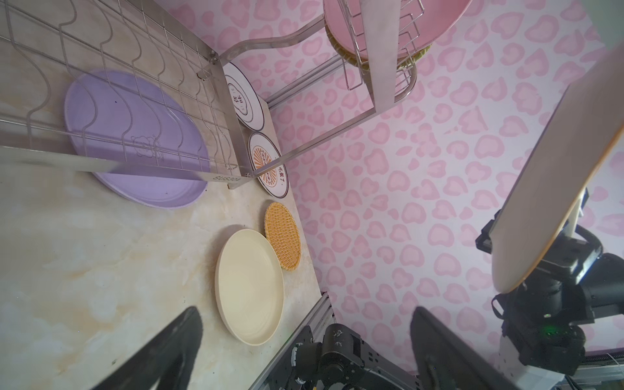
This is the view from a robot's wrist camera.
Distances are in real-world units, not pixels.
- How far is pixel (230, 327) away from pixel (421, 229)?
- Around 61.9 centimetres.
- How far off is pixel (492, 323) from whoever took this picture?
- Around 62.1 centimetres.
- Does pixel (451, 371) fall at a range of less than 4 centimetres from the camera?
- No.
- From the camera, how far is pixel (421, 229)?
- Around 70.2 centimetres.
